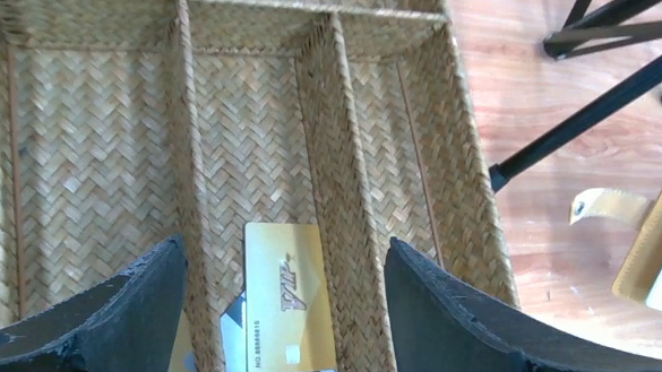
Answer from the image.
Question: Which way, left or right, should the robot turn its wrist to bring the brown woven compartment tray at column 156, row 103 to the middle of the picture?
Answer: Left.

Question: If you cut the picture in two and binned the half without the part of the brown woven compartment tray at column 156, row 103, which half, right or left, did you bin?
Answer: Right.

